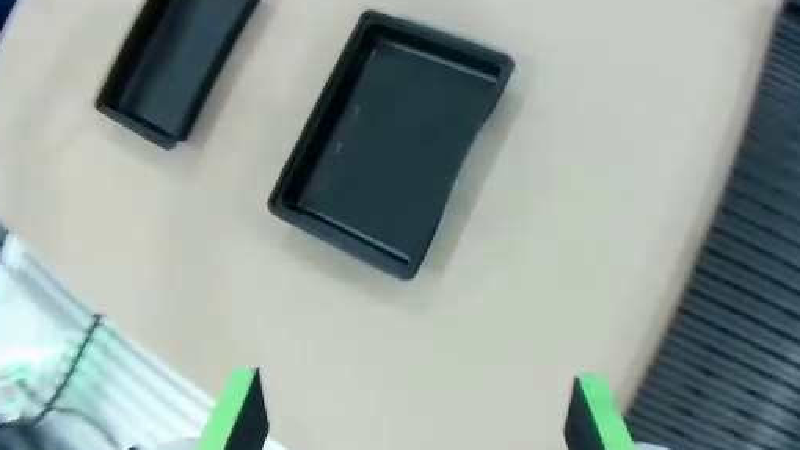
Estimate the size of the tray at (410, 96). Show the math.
Physical size: about 19.0 cm
Edges: (337, 245), (443, 34)
Size in the image = sqrt((443 - 337)^2 + (245 - 34)^2) = 236 px
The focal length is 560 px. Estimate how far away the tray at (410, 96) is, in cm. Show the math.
Depth = focal length * physical size / size in the image = 560 * 19.0 / 236 = 45.1 cm
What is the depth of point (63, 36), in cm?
60.9
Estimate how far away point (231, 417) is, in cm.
11.1
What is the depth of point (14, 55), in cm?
64.3
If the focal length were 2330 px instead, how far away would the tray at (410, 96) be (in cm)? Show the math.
Depth = focal length * physical size / size in the image = 2330 * 19.0 / 236 = 187.6 cm
